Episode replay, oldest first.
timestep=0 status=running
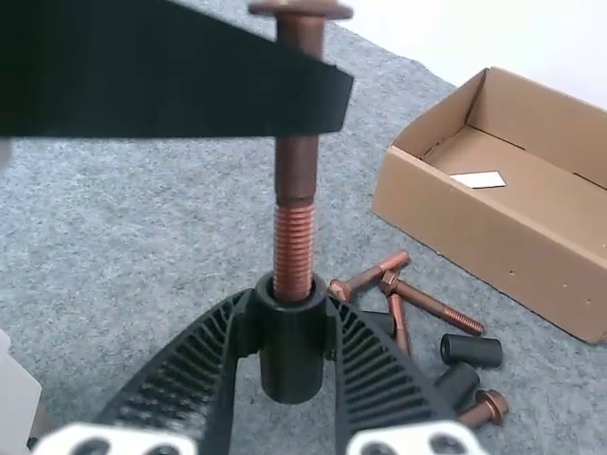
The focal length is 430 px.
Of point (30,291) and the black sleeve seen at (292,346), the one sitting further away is point (30,291).
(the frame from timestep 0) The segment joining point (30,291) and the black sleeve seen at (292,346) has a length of 25 cm.
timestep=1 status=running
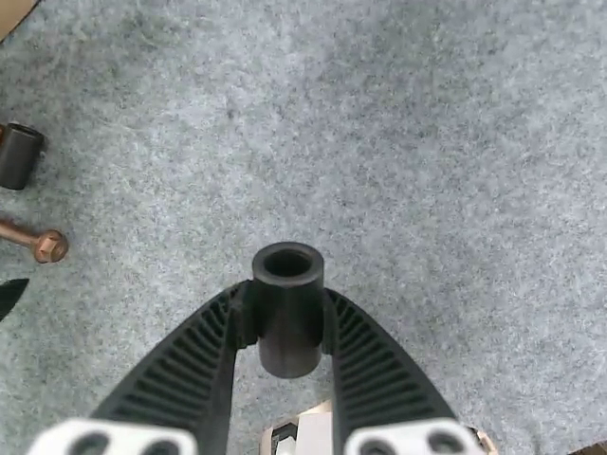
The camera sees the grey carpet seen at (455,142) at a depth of 24 cm.
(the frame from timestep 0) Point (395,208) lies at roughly 34 cm from the camera.
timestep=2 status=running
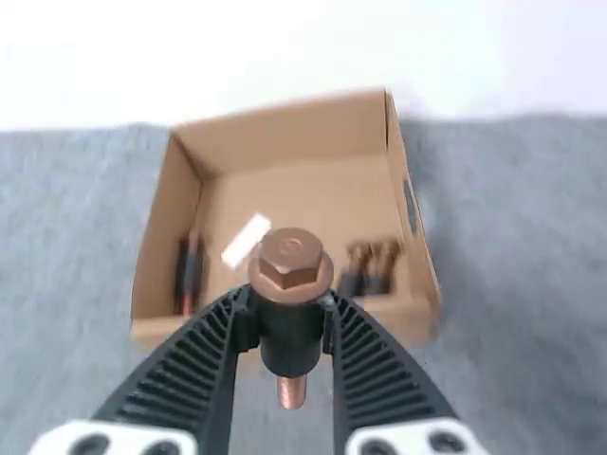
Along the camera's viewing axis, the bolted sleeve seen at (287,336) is 12 cm out.
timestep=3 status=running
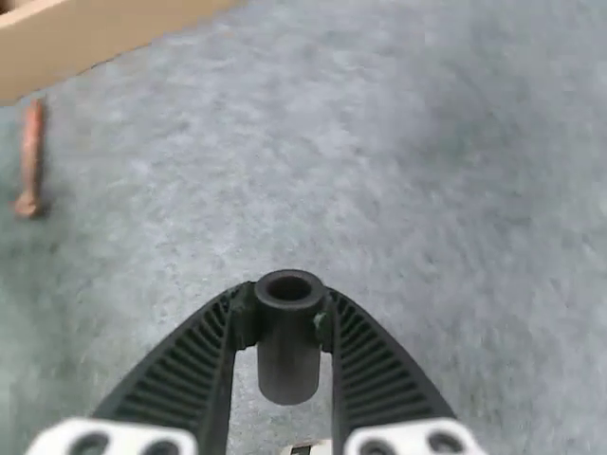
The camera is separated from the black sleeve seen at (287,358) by 13 cm.
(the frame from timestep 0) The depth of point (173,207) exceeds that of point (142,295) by 5 cm.
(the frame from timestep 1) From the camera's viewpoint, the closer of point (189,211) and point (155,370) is point (155,370).
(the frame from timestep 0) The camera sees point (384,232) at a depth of 35 cm.
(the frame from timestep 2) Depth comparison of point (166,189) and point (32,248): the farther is point (32,248).
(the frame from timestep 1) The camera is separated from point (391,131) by 24 cm.
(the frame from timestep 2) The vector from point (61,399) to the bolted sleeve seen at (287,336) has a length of 28 cm.
